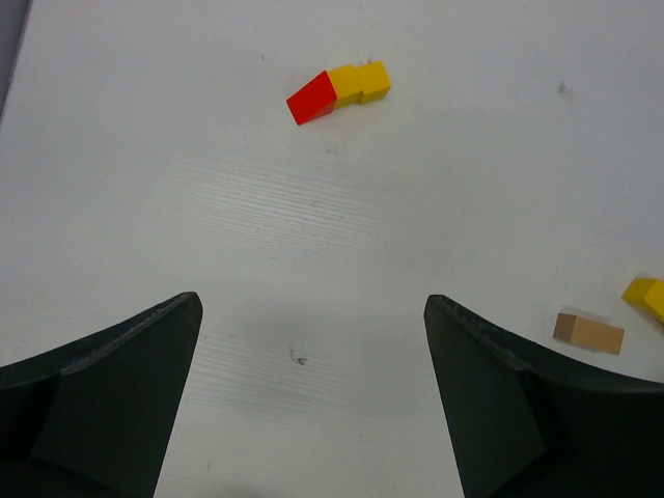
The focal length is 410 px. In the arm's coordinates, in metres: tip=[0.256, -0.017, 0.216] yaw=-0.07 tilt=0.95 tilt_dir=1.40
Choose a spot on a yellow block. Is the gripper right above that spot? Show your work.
Yellow block: at (344, 80)
Going straight down, the gripper lands at: (289, 289)
Offset right in the picture ≈ 0.043 m
Offset up in the picture ≈ 0.175 m
Picture right, in the arm's axes = (cos(yaw), sin(yaw)) = (cos(-0.07), sin(-0.07)) = (0.998, -0.070)
Picture up, in the arm's axes = (-sin(yaw), cos(yaw)) = (0.070, 0.998)
Move = offset right * picture right + offset up * picture up = 0.043 * (0.998, -0.070) + 0.175 * (0.070, 0.998) = (0.055, 0.172) m
Goal = tip + move = (0.256, -0.017) + (0.055, 0.172) = (0.311, 0.155) m
Length of the move = sqrt(0.055^2 + 0.172^2) = 0.181 m
Lined up (within 0.02 m)? 0.181 >= 0.02, so no
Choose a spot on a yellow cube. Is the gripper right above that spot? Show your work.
Yellow cube: at (644, 293)
Going straight down, the gripper lands at: (289, 289)
Offset right in the picture ≈ 0.323 m
Offset up in the picture ≈ -0.002 m
Picture right, in the arm's axes = (cos(yaw), sin(yaw)) = (cos(-0.07), sin(-0.07)) = (0.998, -0.070)
Picture up, in the arm's axes = (-sin(yaw), cos(yaw)) = (0.070, 0.998)
Move = offset right * picture right + offset up * picture up = 0.323 * (0.998, -0.070) + (-0.002) * (0.070, 0.998) = (0.322, -0.025) m
Goal = tip + move = (0.256, -0.017) + (0.322, -0.025) = (0.578, -0.042) m
Length of the move = sqrt(0.322^2 + (-0.025)^2) = 0.323 m
Lined up (within 0.02 m)? 0.323 >= 0.02, so no
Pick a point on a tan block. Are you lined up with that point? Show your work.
Tan block: at (579, 331)
Going straight down, the gripper lands at: (289, 289)
Offset right in the picture ≈ 0.255 m
Offset up in the picture ≈ -0.037 m
Picture right, in the arm's axes = (cos(yaw), sin(yaw)) = (cos(-0.07), sin(-0.07)) = (0.998, -0.070)
Picture up, in the arm's axes = (-sin(yaw), cos(yaw)) = (0.070, 0.998)
Move = offset right * picture right + offset up * picture up = 0.255 * (0.998, -0.070) + (-0.037) * (0.070, 0.998) = (0.252, -0.055) m
Goal = tip + move = (0.256, -0.017) + (0.252, -0.055) = (0.508, -0.072) m
Length of the move = sqrt(0.252^2 + (-0.055)^2) = 0.258 m
Lined up (within 0.02 m)? 0.258 >= 0.02, so no
